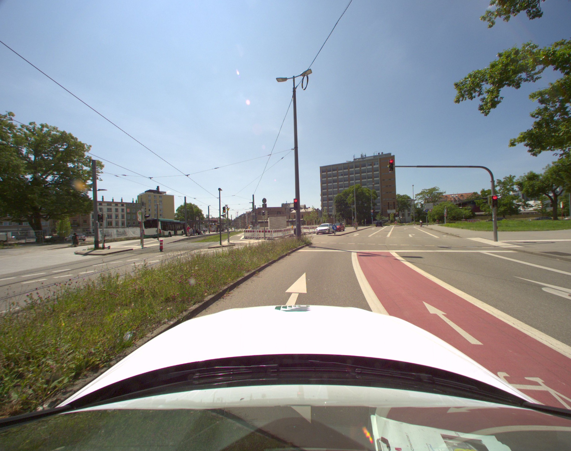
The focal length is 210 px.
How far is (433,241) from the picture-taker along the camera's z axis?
15970mm

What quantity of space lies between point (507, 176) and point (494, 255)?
93.8 m

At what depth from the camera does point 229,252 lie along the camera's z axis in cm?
802

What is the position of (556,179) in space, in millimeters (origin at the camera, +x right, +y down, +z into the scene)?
(15632, -2613, 12514)

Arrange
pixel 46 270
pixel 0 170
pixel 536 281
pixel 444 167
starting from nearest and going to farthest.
pixel 536 281
pixel 46 270
pixel 444 167
pixel 0 170

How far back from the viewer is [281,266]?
7663 mm

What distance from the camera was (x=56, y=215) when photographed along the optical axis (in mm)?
38439

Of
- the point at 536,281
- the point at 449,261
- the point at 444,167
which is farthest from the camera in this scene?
the point at 444,167

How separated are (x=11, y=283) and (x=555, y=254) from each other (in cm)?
1975

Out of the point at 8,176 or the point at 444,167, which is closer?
the point at 444,167

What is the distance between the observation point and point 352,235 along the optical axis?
24386mm

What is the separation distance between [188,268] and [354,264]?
218 inches

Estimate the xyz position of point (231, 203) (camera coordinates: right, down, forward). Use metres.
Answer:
(-5.69, -2.07, 21.13)

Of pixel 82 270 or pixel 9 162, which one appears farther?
pixel 9 162

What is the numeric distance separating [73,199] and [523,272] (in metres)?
57.5

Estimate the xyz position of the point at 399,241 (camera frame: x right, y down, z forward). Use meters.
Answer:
(8.33, 1.32, 16.26)

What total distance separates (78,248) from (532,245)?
118 ft

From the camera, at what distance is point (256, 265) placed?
7.01 meters

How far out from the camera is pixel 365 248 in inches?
490

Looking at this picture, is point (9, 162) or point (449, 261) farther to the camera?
point (9, 162)

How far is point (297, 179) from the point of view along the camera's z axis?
15288mm

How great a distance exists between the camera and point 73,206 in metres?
42.6

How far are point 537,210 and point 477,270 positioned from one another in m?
97.4
